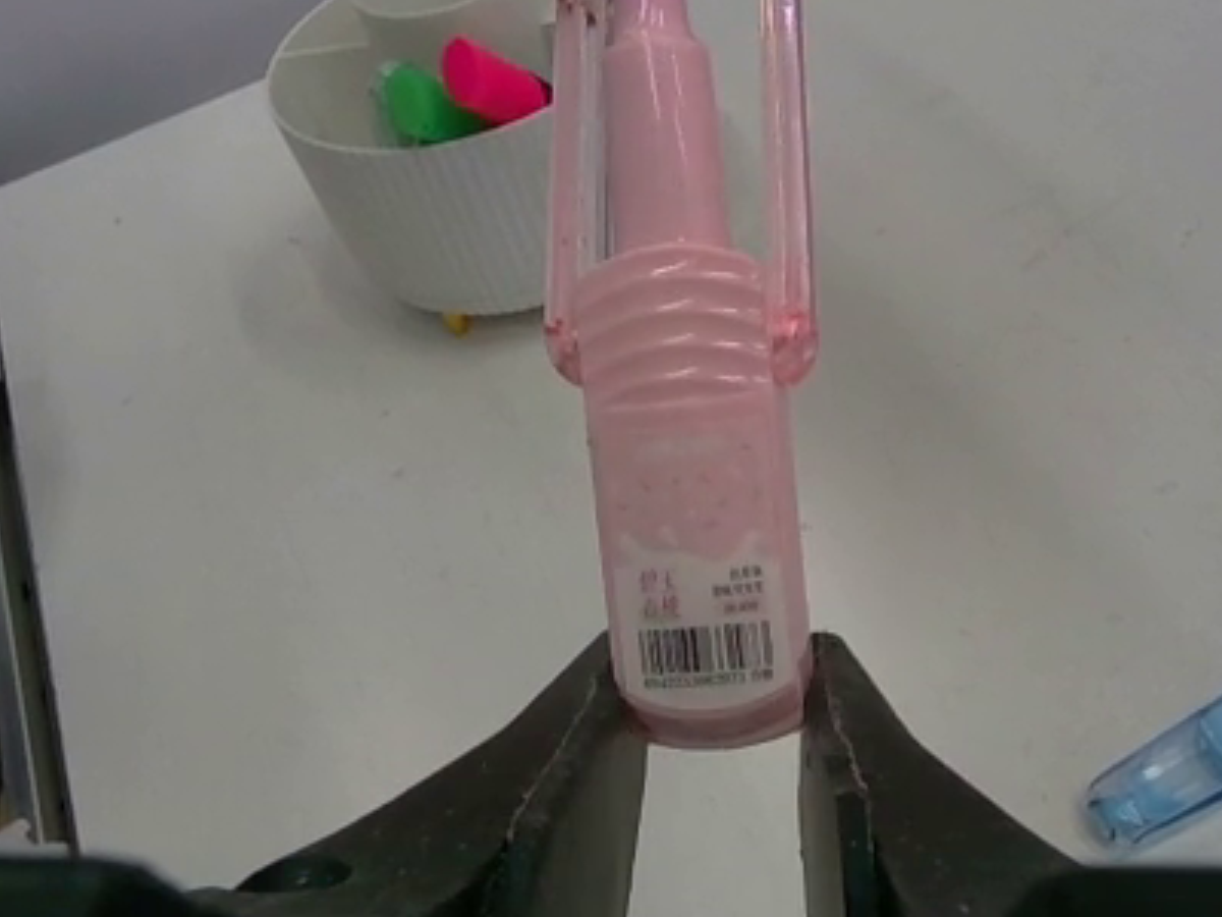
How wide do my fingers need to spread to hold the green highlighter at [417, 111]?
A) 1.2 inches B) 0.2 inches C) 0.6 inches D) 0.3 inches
A
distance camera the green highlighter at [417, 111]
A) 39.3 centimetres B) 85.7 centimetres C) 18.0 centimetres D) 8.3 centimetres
A
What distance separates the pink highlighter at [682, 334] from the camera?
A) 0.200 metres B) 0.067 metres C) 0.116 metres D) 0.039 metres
C
